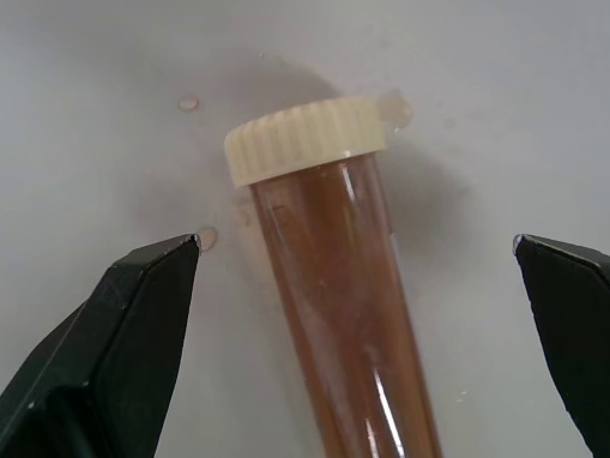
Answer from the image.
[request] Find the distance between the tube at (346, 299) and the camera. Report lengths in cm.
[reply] Close to 10.2 cm.
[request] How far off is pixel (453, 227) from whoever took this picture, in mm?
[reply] 124 mm from the camera.
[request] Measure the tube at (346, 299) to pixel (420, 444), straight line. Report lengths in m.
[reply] Around 0.042 m.
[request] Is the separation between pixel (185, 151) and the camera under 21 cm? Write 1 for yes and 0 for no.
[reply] 1
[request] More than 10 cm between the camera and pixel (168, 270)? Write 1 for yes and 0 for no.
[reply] 0
